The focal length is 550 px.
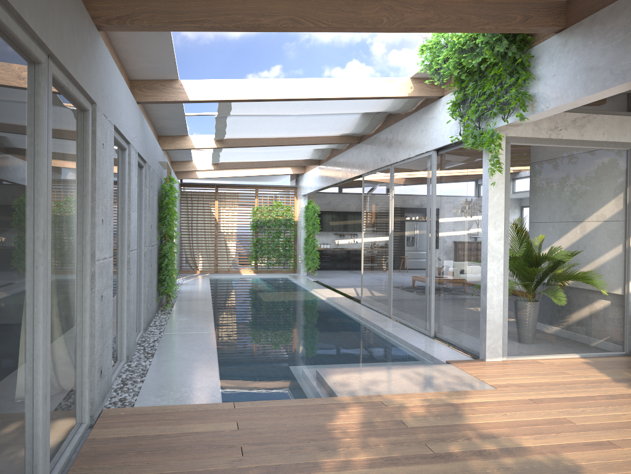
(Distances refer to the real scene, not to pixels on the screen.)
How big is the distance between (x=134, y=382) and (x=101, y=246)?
5.40ft

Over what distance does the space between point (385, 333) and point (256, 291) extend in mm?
6181

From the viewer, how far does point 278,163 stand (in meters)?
15.7

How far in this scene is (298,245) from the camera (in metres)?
19.3

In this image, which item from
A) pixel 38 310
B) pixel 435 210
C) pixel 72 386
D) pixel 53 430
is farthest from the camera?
pixel 435 210

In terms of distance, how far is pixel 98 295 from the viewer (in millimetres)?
4363

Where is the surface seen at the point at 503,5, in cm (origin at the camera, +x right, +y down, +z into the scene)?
(170, -209, 495)

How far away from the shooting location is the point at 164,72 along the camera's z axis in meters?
6.59

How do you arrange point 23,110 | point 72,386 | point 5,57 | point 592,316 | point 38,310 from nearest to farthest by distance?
point 5,57, point 23,110, point 38,310, point 72,386, point 592,316

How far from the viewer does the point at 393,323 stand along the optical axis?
30.2 ft

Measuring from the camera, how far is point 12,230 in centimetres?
261

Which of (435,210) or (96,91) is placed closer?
(96,91)

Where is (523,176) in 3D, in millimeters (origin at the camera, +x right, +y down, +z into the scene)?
(2495, -721, 6555)

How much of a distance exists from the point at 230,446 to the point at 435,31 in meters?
3.88

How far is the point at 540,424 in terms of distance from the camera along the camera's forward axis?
432cm

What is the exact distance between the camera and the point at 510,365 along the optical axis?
6.23m

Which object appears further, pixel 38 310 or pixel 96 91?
pixel 96 91

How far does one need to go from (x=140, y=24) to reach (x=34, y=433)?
3.07 meters

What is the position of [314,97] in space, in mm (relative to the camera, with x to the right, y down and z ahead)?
(-12, -1862, 7289)

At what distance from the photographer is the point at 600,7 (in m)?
4.64

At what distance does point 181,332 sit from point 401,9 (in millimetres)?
5460

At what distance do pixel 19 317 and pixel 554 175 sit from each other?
19.6ft

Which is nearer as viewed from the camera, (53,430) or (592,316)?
(53,430)
